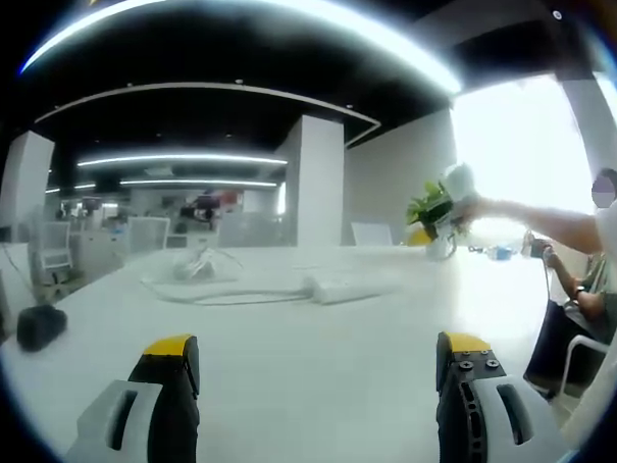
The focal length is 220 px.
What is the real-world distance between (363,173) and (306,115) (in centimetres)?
146.4

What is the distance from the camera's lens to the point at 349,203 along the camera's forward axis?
13.545 feet

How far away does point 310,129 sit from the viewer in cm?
297.0

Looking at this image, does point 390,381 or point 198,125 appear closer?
point 390,381

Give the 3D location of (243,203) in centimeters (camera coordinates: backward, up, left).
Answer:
(-461.1, 62.4, 144.7)

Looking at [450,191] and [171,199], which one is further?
[171,199]

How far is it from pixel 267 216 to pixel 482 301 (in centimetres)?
132.2

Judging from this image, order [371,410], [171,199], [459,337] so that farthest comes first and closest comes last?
1. [171,199]
2. [371,410]
3. [459,337]

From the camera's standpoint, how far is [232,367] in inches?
6.12

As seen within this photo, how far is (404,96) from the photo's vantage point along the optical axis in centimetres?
224.9

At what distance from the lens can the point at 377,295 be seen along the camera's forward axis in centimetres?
37.0

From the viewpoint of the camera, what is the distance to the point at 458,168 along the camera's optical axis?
0.32 metres

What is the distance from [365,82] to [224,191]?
11.726 feet

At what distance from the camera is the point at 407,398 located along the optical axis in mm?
114

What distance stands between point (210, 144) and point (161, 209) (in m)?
1.78

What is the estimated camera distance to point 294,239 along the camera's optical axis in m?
3.15

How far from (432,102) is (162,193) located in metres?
5.22

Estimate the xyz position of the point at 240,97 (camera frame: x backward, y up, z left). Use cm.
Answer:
(-249.9, 188.7, 96.5)

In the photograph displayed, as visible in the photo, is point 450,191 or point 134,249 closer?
point 450,191

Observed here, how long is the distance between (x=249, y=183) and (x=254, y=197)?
34.3cm

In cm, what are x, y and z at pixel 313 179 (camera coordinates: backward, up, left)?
(-304.9, 74.1, -7.2)

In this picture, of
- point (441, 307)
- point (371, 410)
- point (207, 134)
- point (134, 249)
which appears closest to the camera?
point (371, 410)

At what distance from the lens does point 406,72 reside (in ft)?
5.88
